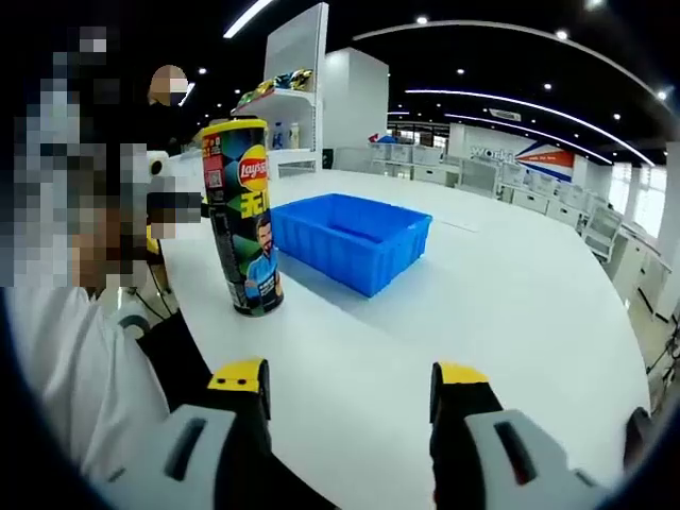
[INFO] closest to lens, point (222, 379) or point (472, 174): Point (222, 379).
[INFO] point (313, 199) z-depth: 422 millimetres.
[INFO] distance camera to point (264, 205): 201 millimetres.
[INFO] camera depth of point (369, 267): 253 millimetres.
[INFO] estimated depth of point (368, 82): 2646 millimetres.
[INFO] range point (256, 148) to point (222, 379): 181 millimetres.
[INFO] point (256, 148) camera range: 171 millimetres.
